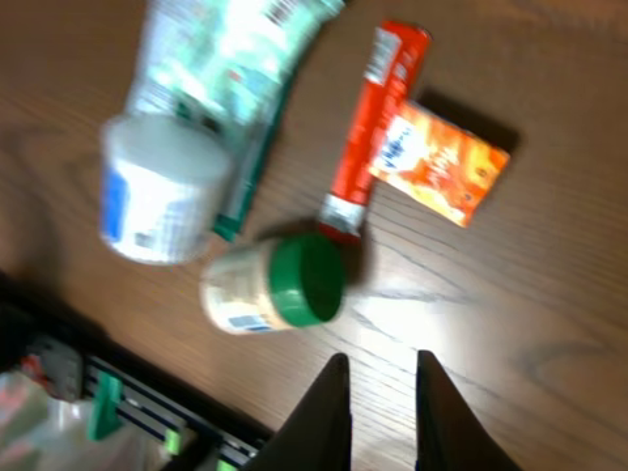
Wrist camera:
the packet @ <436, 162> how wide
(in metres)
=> around 0.050 m
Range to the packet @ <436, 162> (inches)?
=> around 10.2 in
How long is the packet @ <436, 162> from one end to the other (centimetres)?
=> around 7.2 cm
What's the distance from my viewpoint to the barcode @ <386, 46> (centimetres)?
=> around 27.9 cm
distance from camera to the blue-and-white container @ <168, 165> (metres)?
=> around 0.279 m
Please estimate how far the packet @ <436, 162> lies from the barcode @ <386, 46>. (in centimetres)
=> around 8.8 cm
